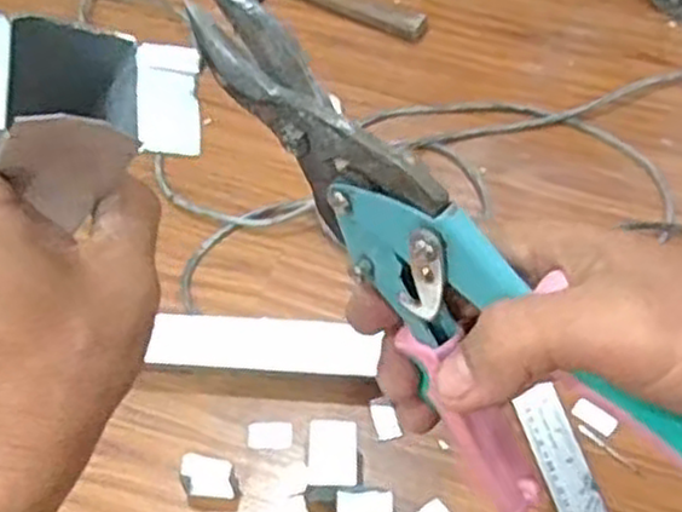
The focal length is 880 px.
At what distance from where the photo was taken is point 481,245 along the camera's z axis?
269mm

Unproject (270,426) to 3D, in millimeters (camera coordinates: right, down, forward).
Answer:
(-57, 138, 717)

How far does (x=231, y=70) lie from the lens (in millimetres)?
280

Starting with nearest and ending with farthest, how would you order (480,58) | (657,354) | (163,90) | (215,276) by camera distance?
(657,354) < (163,90) < (215,276) < (480,58)

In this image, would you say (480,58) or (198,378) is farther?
(480,58)

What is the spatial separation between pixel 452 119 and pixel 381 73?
0.10m

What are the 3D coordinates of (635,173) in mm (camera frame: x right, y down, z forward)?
(278, -78, 829)

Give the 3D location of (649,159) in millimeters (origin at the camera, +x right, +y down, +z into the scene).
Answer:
(293, -92, 834)

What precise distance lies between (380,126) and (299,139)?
0.58 meters

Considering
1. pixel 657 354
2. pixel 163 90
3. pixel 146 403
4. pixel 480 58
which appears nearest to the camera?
pixel 657 354

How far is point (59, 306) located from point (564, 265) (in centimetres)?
15.6

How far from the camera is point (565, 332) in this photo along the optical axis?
24.3cm

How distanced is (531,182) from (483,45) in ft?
0.59

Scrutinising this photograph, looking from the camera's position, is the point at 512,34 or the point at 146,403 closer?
the point at 146,403

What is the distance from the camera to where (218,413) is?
724 millimetres

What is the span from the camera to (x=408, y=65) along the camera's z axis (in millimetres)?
917

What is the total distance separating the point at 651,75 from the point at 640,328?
0.69m

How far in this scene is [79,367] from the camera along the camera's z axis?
0.28 metres

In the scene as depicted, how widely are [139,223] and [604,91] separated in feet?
2.18

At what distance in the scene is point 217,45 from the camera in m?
0.28

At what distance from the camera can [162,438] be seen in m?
0.71

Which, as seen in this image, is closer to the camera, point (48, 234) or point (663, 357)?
point (663, 357)

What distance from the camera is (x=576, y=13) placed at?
93.9 centimetres
